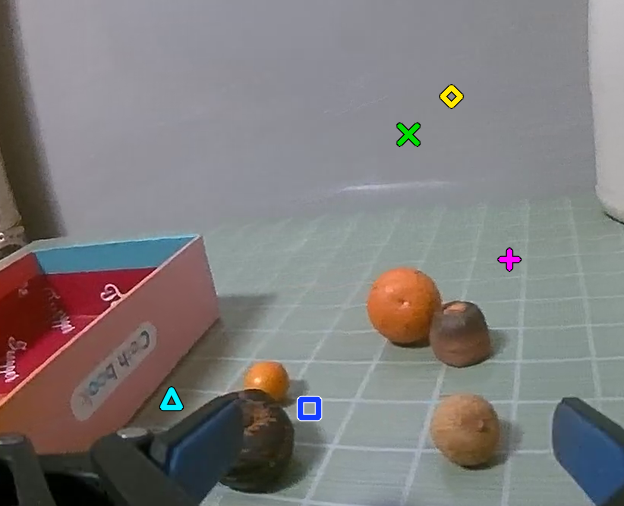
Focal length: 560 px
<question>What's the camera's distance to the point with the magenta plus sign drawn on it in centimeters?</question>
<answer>The camera is 38.0 centimeters from the point with the magenta plus sign drawn on it.</answer>
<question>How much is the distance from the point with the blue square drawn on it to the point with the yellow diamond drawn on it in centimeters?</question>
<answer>~36.9 centimeters</answer>
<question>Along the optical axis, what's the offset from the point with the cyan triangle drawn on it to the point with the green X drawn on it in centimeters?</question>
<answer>Depth difference is 25.6 centimeters.</answer>
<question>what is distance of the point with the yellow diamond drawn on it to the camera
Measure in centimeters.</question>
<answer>I'd say 52.1 centimeters.</answer>
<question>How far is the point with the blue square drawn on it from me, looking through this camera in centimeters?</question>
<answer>Its depth is about 26.3 centimeters.</answer>
